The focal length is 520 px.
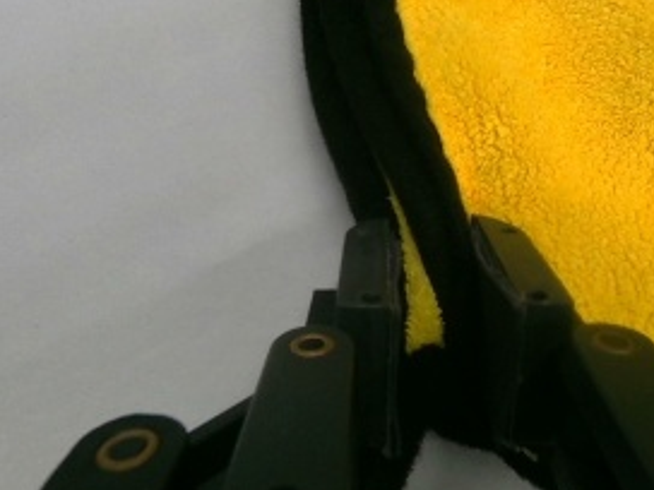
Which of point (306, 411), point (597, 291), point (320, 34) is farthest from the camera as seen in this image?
point (320, 34)

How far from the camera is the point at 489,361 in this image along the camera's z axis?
7.8 centimetres

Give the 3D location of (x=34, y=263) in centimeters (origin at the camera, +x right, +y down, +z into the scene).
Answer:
(-5.9, 0.4, 11.2)

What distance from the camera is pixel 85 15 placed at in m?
0.13

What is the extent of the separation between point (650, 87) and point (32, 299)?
5.28 inches

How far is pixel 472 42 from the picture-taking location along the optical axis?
0.11 meters

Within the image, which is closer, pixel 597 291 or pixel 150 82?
pixel 597 291

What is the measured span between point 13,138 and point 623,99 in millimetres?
133

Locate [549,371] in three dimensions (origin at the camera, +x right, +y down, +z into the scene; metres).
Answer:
(0.030, 0.017, 0.067)

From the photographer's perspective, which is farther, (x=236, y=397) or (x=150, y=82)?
(x=150, y=82)

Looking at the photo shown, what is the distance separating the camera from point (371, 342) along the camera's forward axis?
0.07m

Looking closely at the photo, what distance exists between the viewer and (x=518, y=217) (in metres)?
0.10

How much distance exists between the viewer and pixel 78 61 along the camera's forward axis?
0.13m

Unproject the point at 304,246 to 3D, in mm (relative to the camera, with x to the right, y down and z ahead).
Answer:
(-5, 0, 118)

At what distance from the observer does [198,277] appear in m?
0.11

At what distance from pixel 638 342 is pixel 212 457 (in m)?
0.06

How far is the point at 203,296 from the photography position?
0.11 meters

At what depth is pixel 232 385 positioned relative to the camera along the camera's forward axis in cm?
10.6

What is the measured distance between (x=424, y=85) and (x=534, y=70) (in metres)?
0.03

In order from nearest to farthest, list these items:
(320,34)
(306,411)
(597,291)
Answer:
(306,411) → (597,291) → (320,34)

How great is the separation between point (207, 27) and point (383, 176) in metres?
0.07
